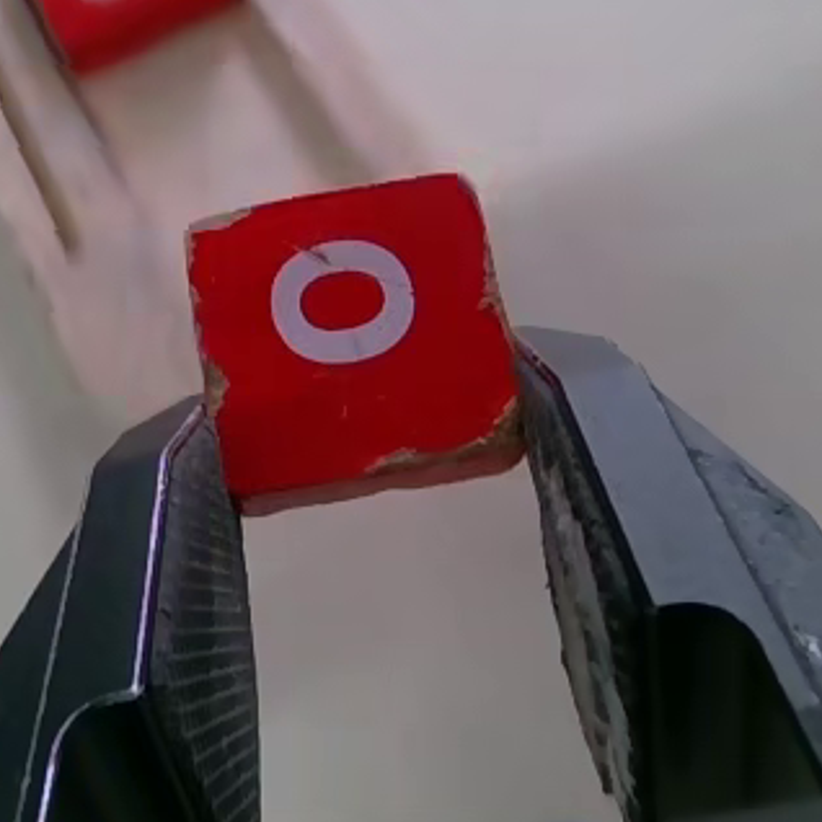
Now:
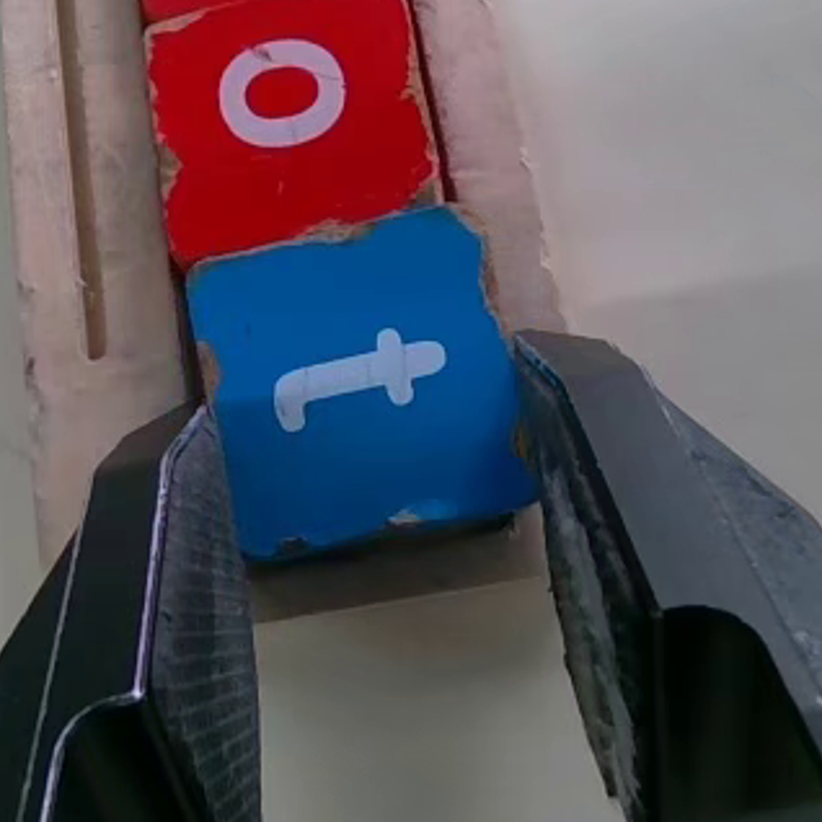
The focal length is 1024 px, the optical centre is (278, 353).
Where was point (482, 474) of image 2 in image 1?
moved
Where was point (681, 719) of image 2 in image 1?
on the gripper
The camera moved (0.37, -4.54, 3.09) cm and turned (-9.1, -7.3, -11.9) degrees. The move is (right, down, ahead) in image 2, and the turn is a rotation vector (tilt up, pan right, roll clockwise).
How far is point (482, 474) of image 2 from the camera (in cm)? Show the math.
Match in image 1: it moved, so can't triangulate
Estimated depth ≈ 9.5 cm
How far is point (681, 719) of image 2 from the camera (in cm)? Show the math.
Match in image 1: it moves with the camera, so can't triangulate
Estimated depth ≈ 6.3 cm
